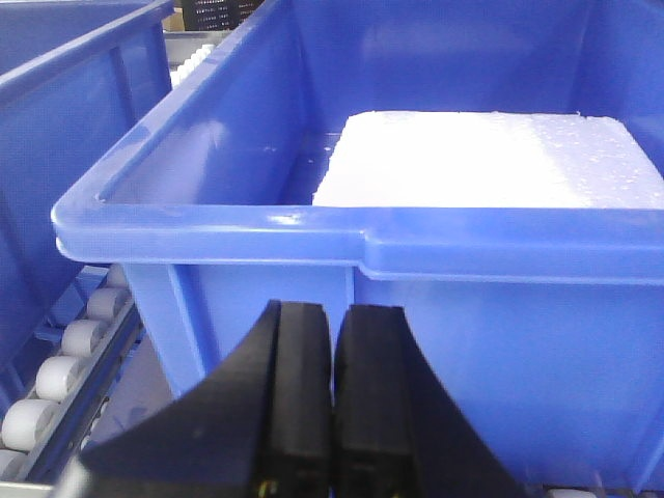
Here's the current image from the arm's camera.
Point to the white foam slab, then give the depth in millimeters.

(x=488, y=156), 404 millimeters

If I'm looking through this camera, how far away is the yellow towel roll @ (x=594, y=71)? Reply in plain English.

No yellow towel roll in view, so I can't say.

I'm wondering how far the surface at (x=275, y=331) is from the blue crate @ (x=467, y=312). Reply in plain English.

roughly 111 millimeters

